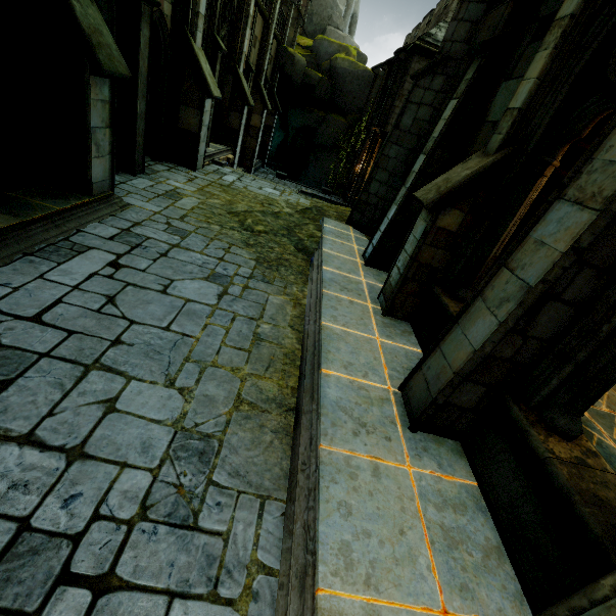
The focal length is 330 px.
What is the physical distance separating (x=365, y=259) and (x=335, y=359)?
4324 millimetres

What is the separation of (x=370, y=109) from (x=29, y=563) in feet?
106

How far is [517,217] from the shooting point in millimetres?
4561

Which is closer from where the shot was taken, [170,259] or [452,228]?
[452,228]

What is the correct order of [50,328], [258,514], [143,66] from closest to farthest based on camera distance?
1. [258,514]
2. [50,328]
3. [143,66]

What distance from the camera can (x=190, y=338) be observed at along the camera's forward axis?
4267 millimetres

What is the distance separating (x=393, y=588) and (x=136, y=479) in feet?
6.95

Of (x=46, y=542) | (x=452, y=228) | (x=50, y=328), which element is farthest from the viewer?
(x=452, y=228)

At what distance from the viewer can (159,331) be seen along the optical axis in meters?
4.20

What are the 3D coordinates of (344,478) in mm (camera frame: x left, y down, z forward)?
(-329, 1526, 2886)

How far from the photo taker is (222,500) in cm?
271

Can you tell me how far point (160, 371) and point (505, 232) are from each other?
489 centimetres

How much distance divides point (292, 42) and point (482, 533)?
119 feet

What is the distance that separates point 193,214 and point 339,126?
26982 mm

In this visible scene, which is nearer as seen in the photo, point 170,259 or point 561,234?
point 561,234

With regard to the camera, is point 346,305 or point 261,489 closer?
point 261,489

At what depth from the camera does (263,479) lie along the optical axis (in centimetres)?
296

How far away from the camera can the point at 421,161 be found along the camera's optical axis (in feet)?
22.9

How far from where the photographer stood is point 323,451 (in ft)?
10.1

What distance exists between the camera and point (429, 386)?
12.0 ft

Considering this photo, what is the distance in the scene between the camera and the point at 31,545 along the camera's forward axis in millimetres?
2111

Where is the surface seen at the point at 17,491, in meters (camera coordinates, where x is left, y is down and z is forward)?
(2.08, 1.32, 2.33)

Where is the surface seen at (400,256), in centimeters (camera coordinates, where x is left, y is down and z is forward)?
(-168, -91, 591)
